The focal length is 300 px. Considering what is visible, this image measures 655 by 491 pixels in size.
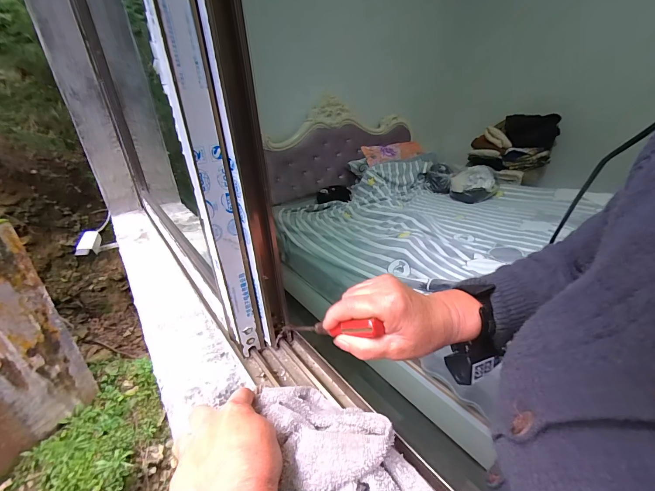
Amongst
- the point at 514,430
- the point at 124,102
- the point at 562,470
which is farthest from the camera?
the point at 124,102

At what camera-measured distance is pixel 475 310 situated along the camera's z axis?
0.297 meters

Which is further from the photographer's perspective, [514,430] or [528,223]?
[528,223]

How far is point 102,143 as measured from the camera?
2.894 feet

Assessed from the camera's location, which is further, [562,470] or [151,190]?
[151,190]

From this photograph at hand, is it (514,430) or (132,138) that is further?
(132,138)

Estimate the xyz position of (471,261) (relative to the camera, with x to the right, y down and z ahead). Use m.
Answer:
(0.653, 0.070, 1.359)

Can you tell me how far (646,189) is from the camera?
7.25 inches

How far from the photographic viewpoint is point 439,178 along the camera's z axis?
7.797ft

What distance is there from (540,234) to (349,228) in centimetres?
100.2

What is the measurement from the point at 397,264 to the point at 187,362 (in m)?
1.038

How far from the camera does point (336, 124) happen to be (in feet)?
7.926

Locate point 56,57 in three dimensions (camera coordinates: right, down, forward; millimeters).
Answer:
(-705, -491, 779)

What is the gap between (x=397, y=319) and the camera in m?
0.263

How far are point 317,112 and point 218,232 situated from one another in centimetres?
217.5

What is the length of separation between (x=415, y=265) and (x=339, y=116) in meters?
1.619

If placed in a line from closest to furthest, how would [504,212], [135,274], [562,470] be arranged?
[562,470]
[135,274]
[504,212]

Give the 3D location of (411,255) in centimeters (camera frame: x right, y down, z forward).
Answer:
(37.6, 4.4, 134.5)

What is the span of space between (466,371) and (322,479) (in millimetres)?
178

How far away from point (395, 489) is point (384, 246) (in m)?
1.262

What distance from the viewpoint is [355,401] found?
0.315 meters

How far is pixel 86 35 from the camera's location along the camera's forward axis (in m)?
0.747

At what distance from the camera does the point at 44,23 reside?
0.740m
